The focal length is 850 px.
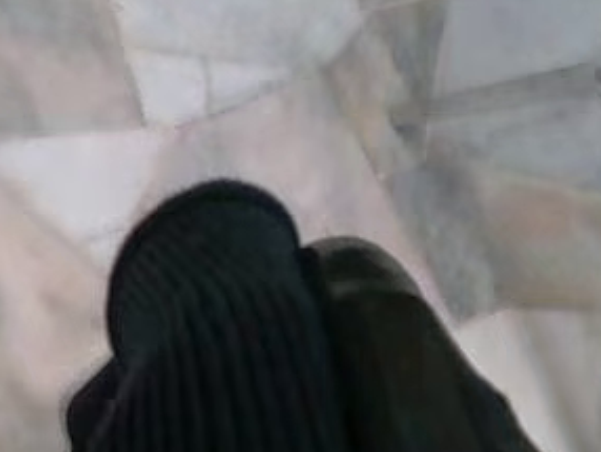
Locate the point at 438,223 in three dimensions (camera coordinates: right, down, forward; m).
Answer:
(0.131, 0.000, 0.865)

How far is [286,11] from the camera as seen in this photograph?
974 millimetres

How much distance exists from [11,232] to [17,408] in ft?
0.60

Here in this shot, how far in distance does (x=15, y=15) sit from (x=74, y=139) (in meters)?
0.18

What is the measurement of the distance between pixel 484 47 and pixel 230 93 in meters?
0.28

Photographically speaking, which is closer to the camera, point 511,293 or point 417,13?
point 511,293

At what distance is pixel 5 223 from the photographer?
0.81 meters

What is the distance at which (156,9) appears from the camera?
958 mm

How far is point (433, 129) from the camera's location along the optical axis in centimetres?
91.8

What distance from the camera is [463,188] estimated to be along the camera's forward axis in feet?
2.92

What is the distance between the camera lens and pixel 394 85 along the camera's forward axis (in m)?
0.94

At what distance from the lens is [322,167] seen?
2.892 feet

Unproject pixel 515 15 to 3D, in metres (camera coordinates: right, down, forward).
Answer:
(0.229, -0.226, 1.003)

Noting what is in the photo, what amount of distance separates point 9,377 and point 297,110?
40.3cm

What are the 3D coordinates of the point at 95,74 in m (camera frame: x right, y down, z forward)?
(-0.219, -0.162, 0.907)

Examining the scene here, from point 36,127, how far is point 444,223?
1.388 ft

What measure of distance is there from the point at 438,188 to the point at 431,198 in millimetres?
15

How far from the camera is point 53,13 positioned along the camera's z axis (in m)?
0.94

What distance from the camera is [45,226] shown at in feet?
2.67
